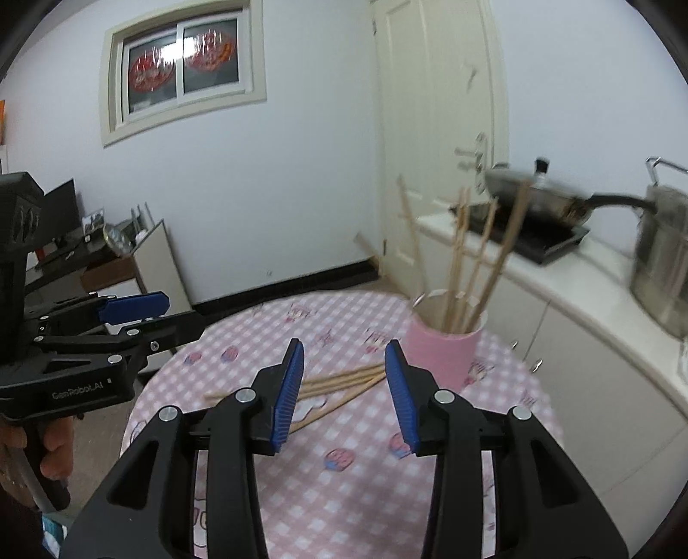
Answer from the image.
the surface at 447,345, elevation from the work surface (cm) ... 9.7
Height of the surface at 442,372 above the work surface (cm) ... 5.6
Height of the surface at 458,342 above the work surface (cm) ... 10.0
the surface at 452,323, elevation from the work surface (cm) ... 7.7
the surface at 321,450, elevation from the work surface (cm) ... 0.0
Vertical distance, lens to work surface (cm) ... 27.1
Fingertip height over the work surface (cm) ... 17.4
